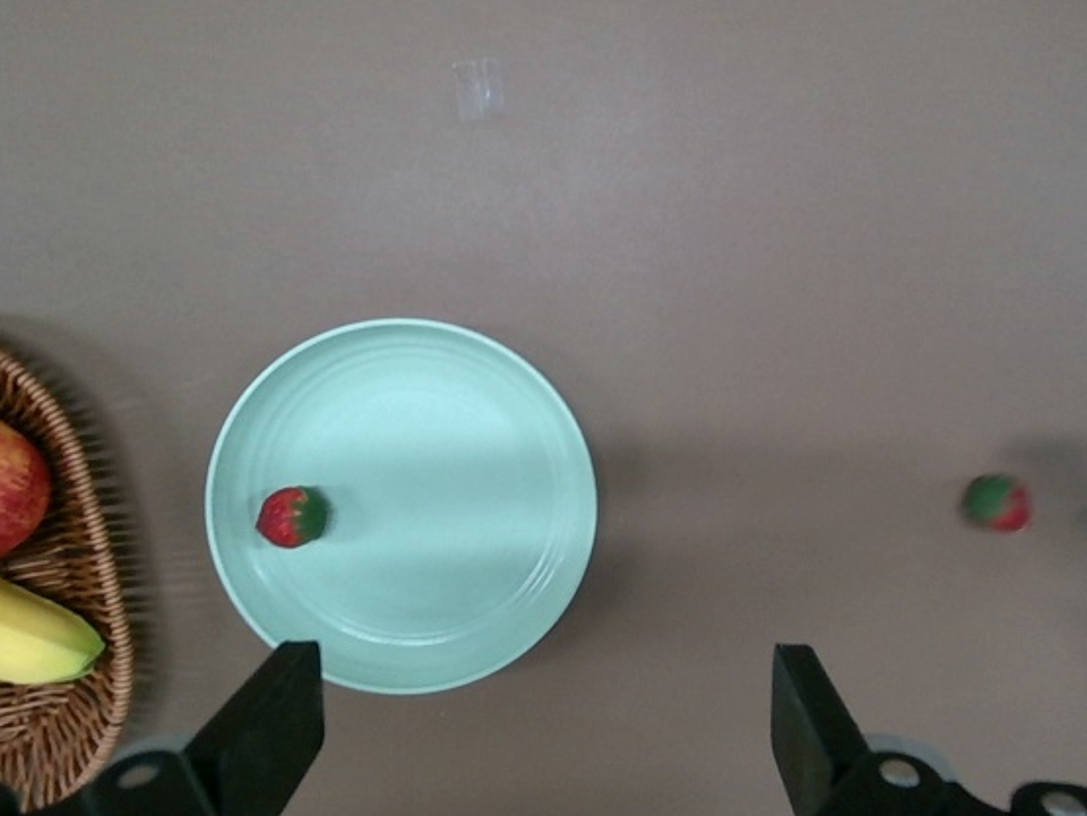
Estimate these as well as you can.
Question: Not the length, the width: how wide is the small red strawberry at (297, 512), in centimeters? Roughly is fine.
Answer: 3 cm

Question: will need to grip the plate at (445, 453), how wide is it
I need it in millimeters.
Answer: 197 mm

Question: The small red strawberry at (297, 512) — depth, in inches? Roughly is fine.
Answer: 15 in

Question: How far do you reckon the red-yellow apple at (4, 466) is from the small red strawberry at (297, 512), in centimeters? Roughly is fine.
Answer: 13 cm

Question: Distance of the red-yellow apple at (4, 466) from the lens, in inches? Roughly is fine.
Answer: 14 in

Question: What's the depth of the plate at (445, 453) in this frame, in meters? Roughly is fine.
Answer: 0.41 m

